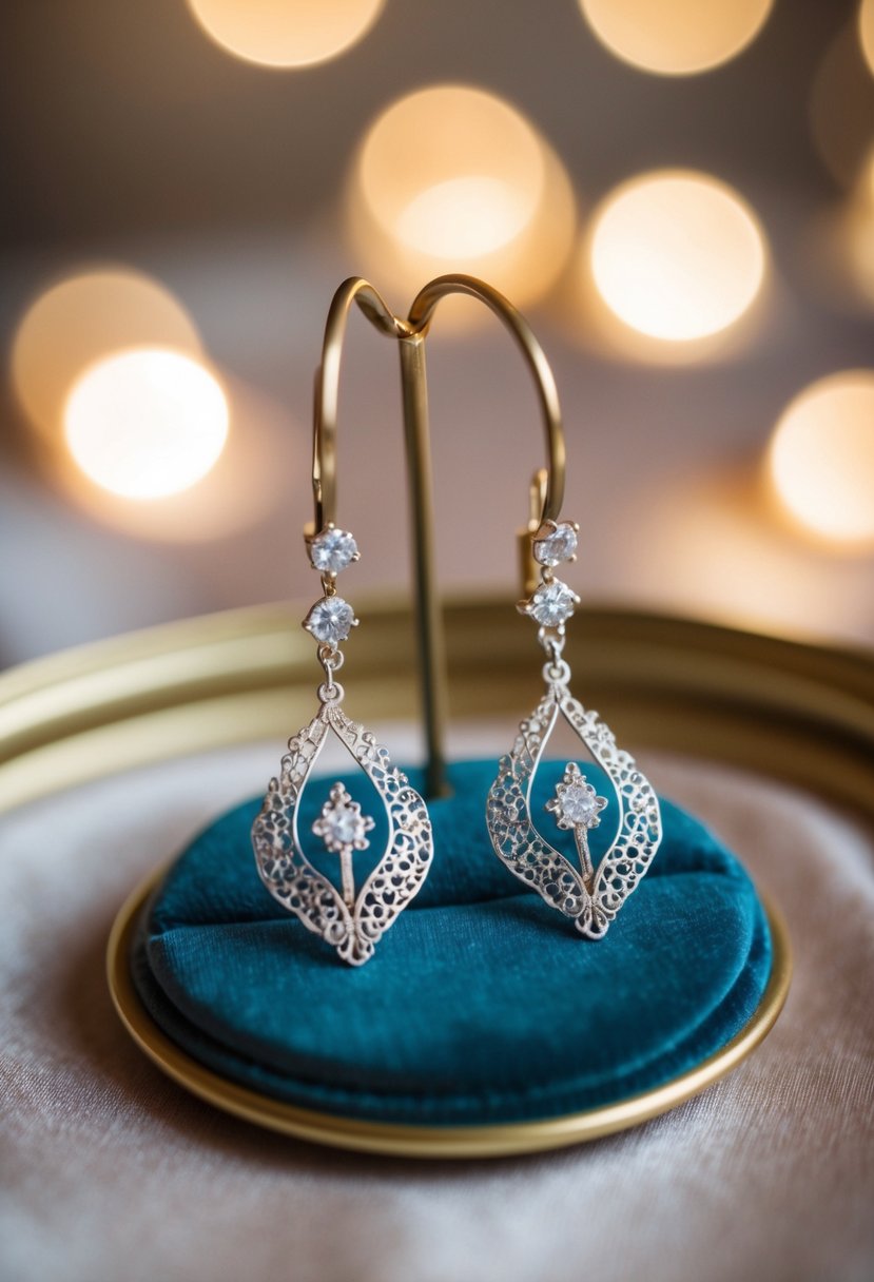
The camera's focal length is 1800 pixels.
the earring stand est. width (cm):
2.4
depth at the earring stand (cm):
18.4
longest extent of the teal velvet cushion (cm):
5.8
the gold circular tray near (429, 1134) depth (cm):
15.5
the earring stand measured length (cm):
4.8
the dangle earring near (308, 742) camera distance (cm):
16.8
